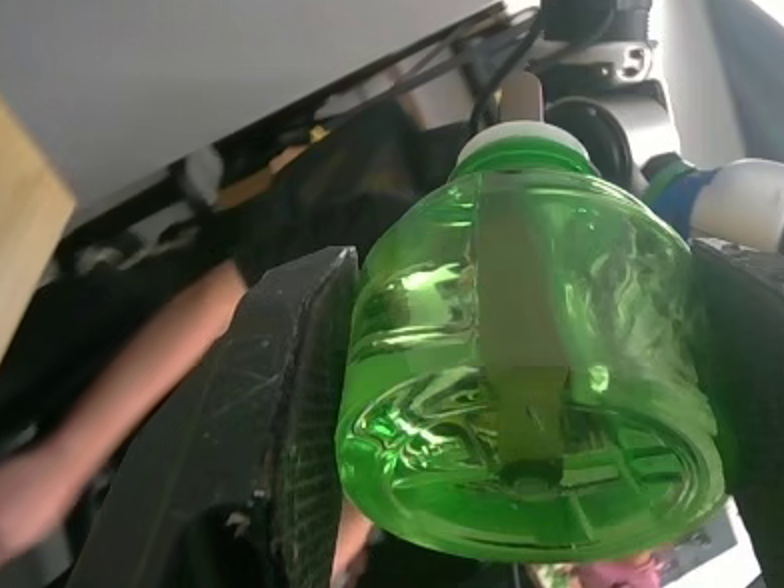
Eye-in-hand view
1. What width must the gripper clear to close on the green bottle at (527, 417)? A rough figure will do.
The green bottle at (527, 417): about 4 cm.
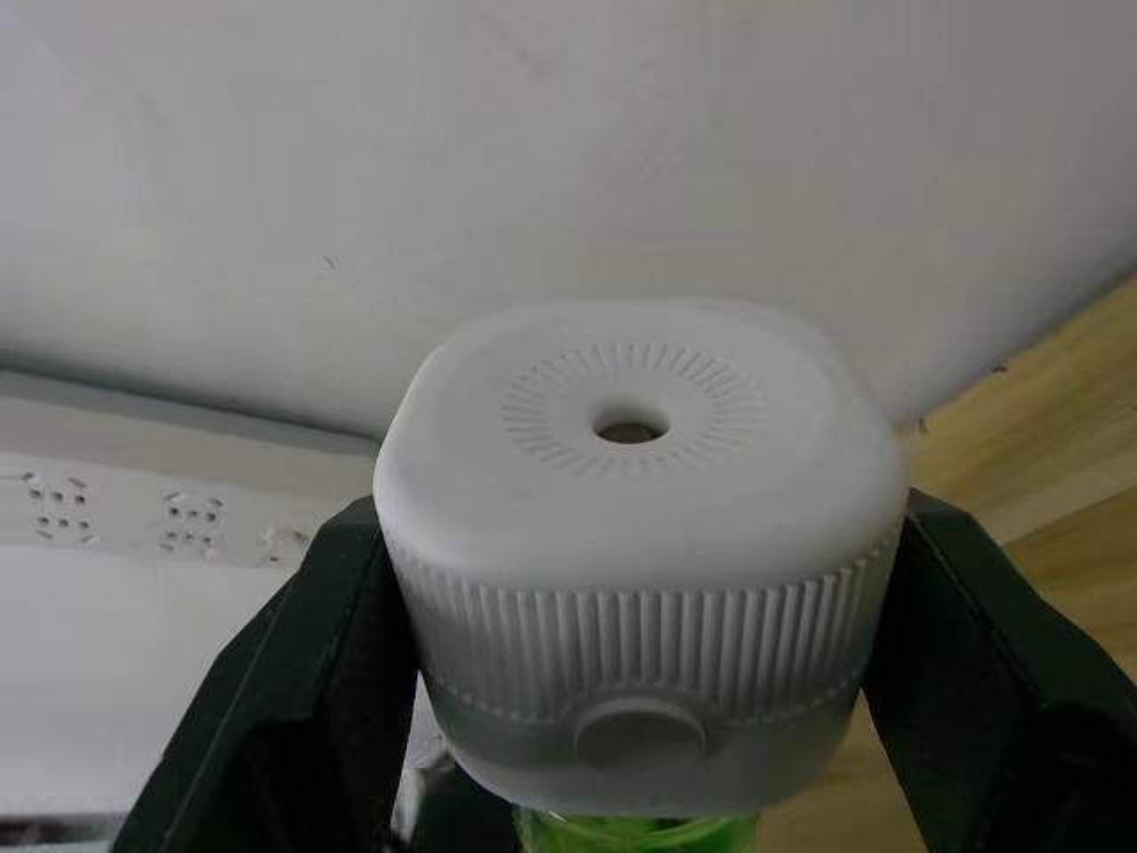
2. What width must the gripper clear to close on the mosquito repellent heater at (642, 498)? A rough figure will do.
The mosquito repellent heater at (642, 498): about 5 cm.
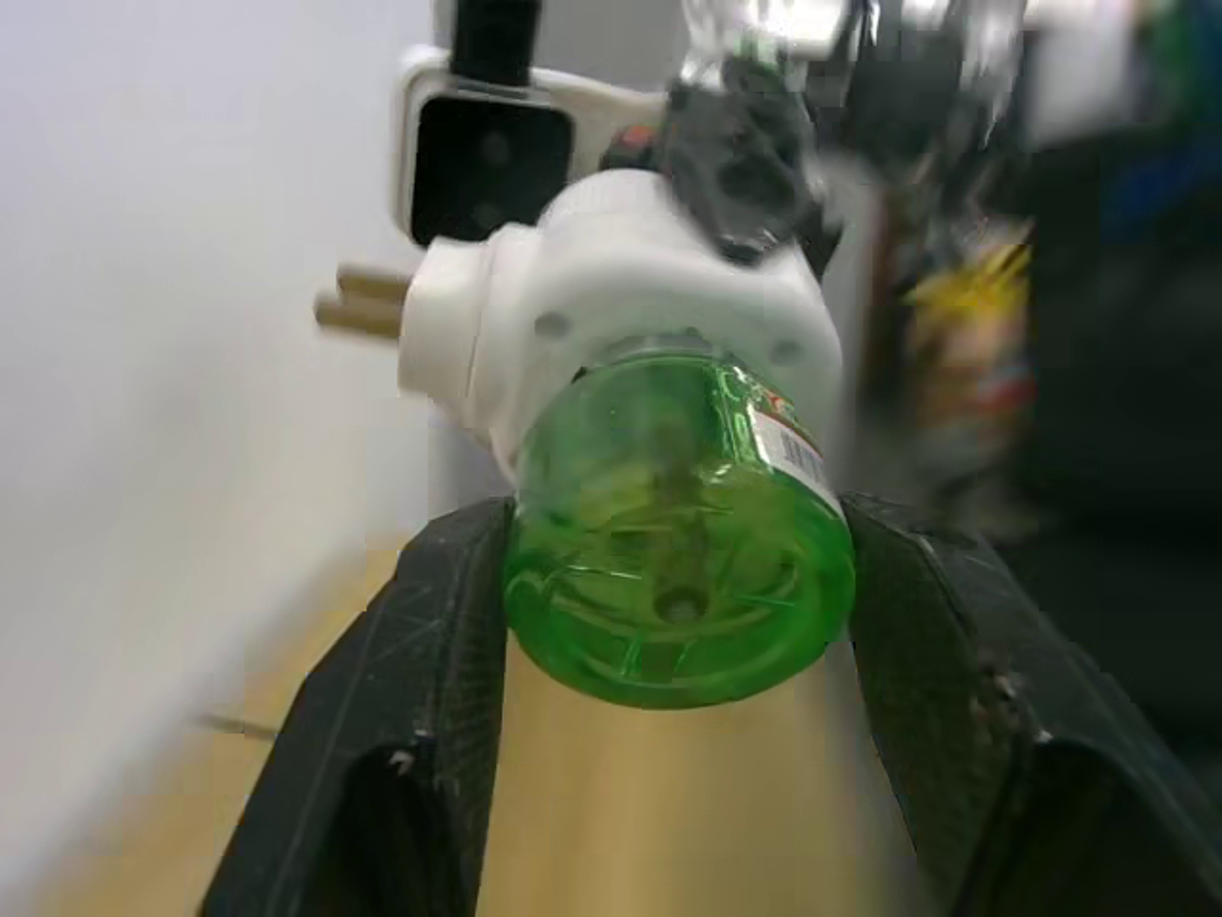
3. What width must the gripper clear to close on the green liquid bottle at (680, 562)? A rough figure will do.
The green liquid bottle at (680, 562): about 4 cm.
